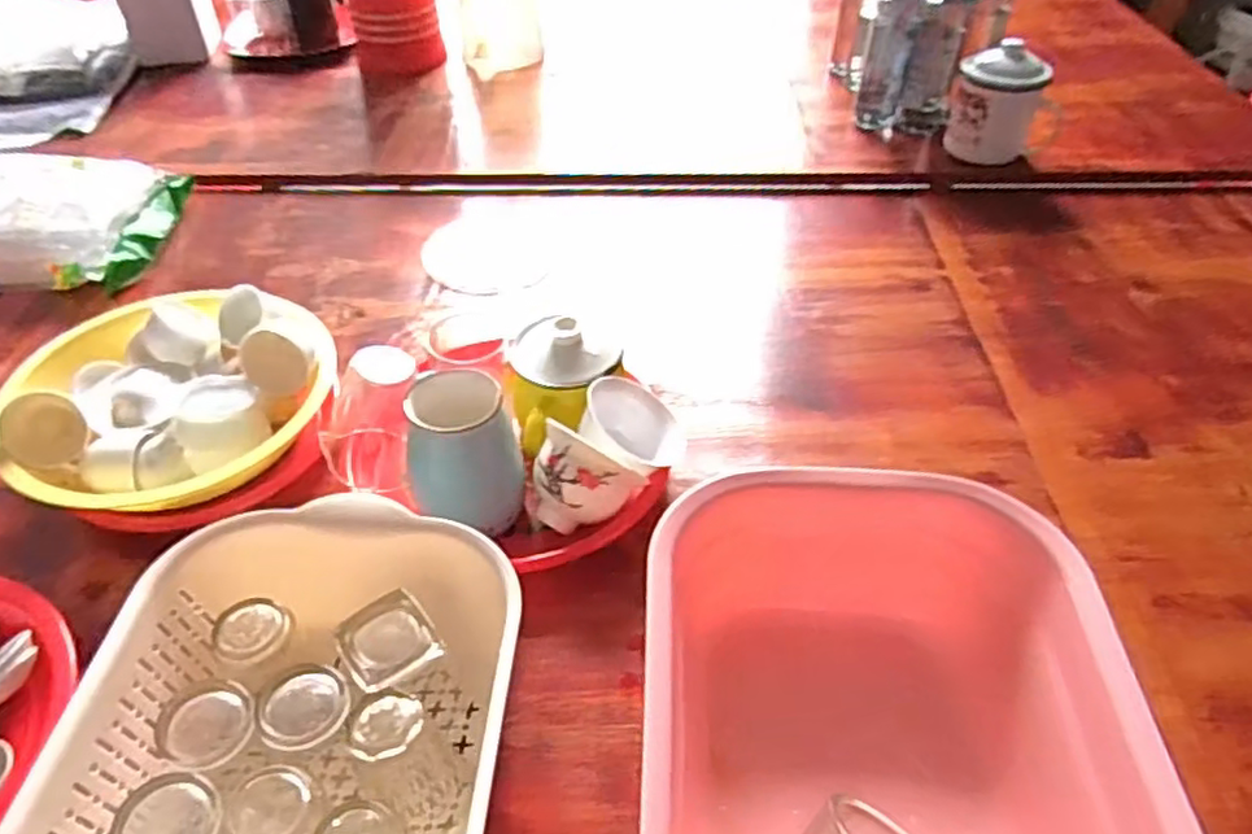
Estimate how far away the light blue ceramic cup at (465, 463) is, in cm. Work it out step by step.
Opposite edges: (473, 369), (473, 529)
True size: about 11.4 cm
Apparent size = 529 - 369 = 160 px
Focal length: about 820 px
Distance from the camera = focal length * true size / apparent size = 820 * 11.4 / 160 = 58.4 cm
